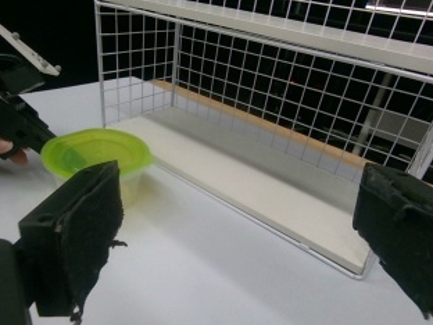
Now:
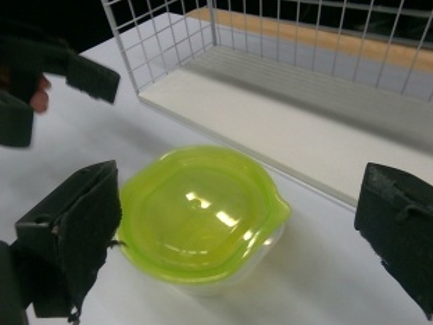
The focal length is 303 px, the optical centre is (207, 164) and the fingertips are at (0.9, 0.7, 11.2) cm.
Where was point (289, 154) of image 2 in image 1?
[222, 185]
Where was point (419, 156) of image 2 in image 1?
[309, 197]
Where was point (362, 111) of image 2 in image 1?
[275, 166]
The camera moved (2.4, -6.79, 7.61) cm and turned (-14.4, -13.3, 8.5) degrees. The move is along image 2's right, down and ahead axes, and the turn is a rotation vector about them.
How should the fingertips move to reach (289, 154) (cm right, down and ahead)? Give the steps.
Same point in image 1: (222, 185)
Lens distortion: small
With the camera's turn undone = (222, 185) rotated by (14.4, 13.3, -8.5) degrees = (293, 99)
Shift in y = 99 - 154 = -55 px
Pixels from centre = 99 - 164 = -65 px
Depth = (focal length × move down - pixels from centre × move ahead) / shift = (303 × (-6.79) - (-65) × 7.61) / (-55) = (-2057.37 - (-494.65)) / (-55) = -1562.72 / (-55) = 28.4 cm
Right of the camera = (x - centre x) × depth / focal length = (289 - 207) × 28.4 / 303 = 7.7 cm
Down from the camera = (y - centre y) × depth / focal length = (154 - 164) × 28.4 / 303 = -0.9 cm
Offset = (right, down, depth) - fingertips = (7.7, -0.9, 28.4) - (0.9, 0.7, 11.2) = (6.8, -1.6, 17.2) cm
If I closed now, would that point be between the fingertips? no
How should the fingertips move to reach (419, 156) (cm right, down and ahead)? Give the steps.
Same point in image 1: (309, 197)
Lens distortion: small
With the camera's turn undone = (309, 197) rotated by (14.4, 13.3, -8.5) degrees = (396, 96)
Shift in y = 96 - 156 = -60 px
Pixels from centre = 96 - 164 = -68 px
Depth = (focal length × move down - pixels from centre × move ahead) / shift = (303 × (-6.79) - (-68) × 7.61) / (-60) = (-2057.37 - (-517.48)) / (-60) = -1539.89 / (-60) = 25.7 cm
Right of the camera ≈ 18.2 cm
Down from the camera ≈ -0.7 cm
Offset = (right, down, depth) - fingertips = (18.2, -0.7, 25.7) - (0.9, 0.7, 11.2) = (17.3, -1.4, 14.5) cm
If I closed now, would that point be between the fingertips? no
